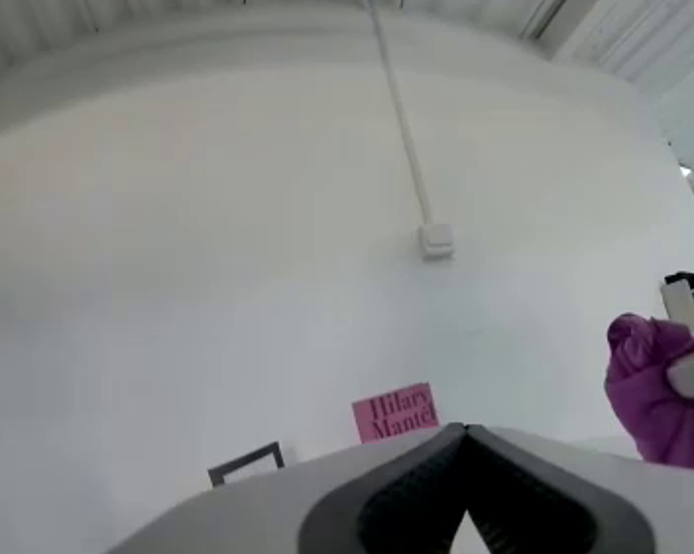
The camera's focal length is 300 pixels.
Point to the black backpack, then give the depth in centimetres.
I can't tell, because I don't see any black backpack.
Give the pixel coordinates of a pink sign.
(402, 415)
